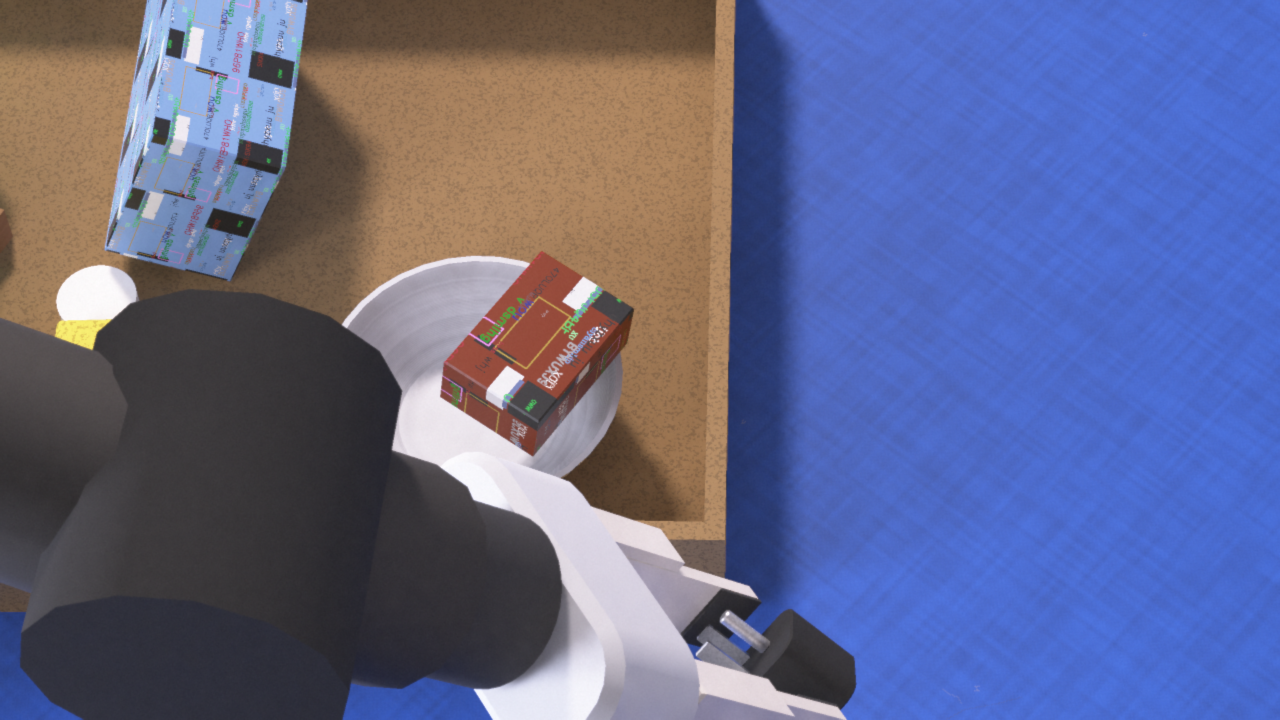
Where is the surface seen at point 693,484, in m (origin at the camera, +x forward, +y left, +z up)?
(1.333, -0.025, -0.058)

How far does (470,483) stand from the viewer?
2.751 feet

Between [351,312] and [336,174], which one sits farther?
[336,174]

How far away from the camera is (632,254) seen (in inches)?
55.46

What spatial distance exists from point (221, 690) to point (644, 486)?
2.062 feet

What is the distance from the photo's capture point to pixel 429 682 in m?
1.281

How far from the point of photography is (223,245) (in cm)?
137.9

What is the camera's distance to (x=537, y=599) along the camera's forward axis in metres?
0.794

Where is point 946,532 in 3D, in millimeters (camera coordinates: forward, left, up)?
(1319, -141, -80)

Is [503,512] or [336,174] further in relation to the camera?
[336,174]

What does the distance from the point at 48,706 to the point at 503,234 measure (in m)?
0.324

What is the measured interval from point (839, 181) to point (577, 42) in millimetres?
161

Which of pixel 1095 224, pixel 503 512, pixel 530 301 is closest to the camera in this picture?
pixel 503 512

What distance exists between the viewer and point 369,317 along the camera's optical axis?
1350 mm

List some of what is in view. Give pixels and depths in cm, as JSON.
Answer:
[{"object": "box", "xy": [536, 353], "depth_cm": 128.6}]

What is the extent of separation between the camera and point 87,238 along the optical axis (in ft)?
4.663

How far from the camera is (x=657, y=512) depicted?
1325 mm

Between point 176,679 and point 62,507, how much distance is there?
0.051 m
